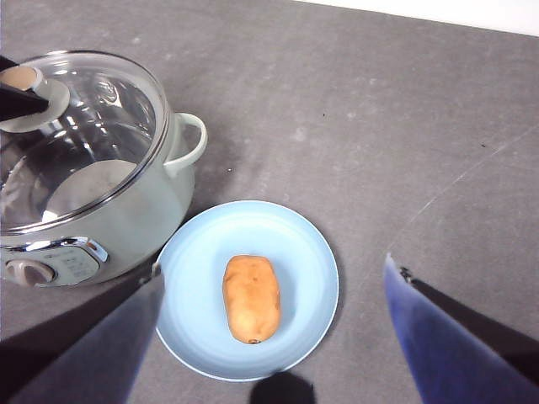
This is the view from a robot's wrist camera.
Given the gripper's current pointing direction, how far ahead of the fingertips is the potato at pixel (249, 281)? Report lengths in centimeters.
Looks like 19.8 cm.

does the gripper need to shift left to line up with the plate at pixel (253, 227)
Yes.

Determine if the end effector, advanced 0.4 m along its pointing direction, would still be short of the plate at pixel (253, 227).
No.

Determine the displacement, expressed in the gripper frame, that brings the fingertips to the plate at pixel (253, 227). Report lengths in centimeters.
You'd move 2.6 cm left, 12.3 cm down and 29.9 cm forward.

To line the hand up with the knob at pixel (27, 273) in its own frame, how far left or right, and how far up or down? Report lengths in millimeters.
The alignment correction needed for the knob at pixel (27, 273) in the gripper's frame is 226 mm left and 115 mm down.

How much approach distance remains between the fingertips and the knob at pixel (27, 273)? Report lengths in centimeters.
Approximately 18.5 cm.

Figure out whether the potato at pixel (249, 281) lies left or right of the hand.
My answer: left.

